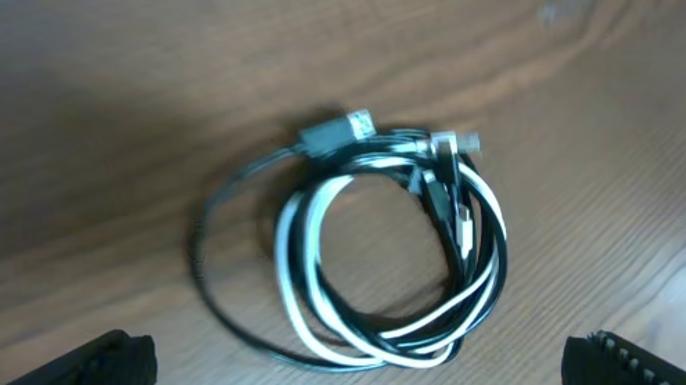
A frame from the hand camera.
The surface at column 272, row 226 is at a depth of 22.9 centimeters.
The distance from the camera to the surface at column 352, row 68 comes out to 26.9 centimeters.
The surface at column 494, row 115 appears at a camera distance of 29.5 centimeters.
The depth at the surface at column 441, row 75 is 29.0 centimeters.
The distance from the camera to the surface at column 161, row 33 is 23.7 centimeters.
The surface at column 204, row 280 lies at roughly 21.2 centimeters from the camera.
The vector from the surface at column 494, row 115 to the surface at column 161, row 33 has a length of 20.5 centimeters.
